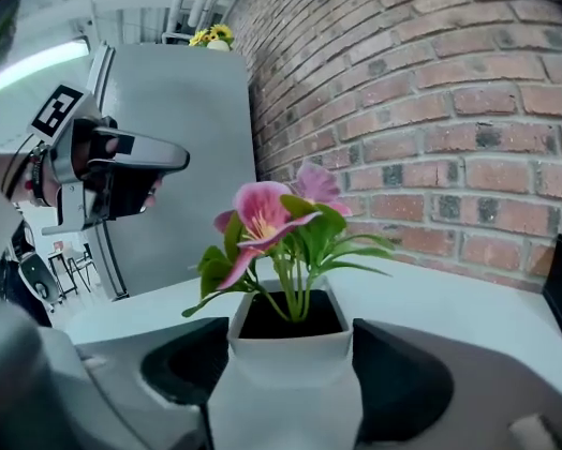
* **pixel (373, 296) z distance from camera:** 20 centimetres.
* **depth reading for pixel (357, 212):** 35 centimetres.
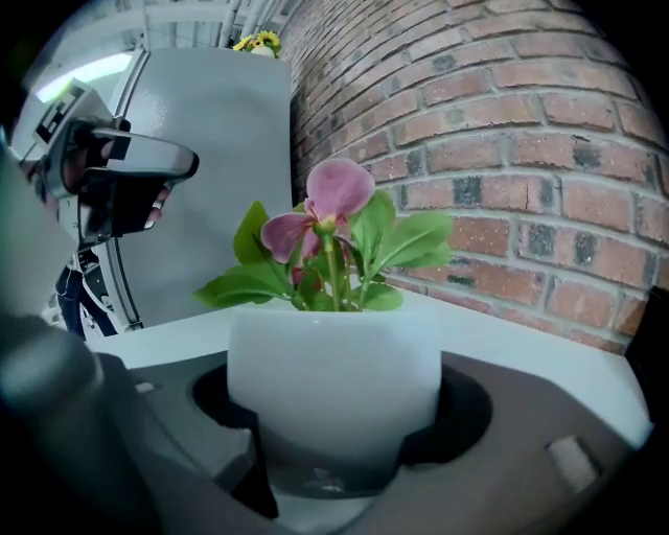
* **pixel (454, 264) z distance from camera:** 21 centimetres.
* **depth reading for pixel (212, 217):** 33 centimetres.
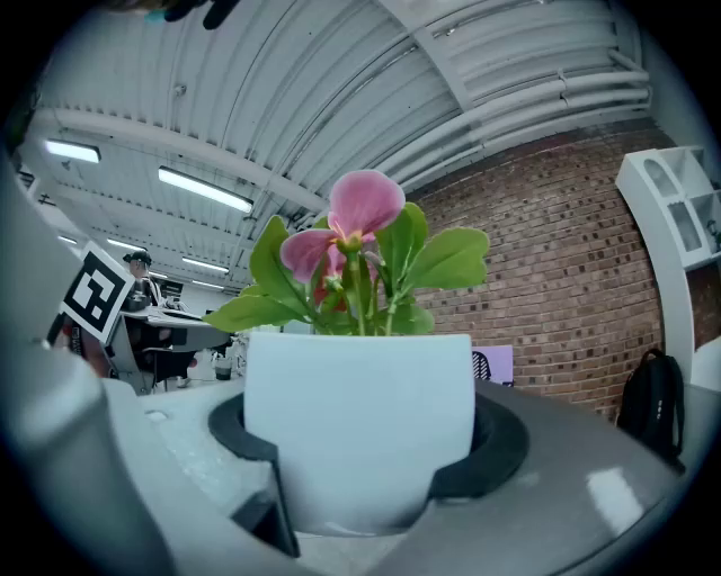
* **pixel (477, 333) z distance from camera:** 96 centimetres.
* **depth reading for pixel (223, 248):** 330 centimetres.
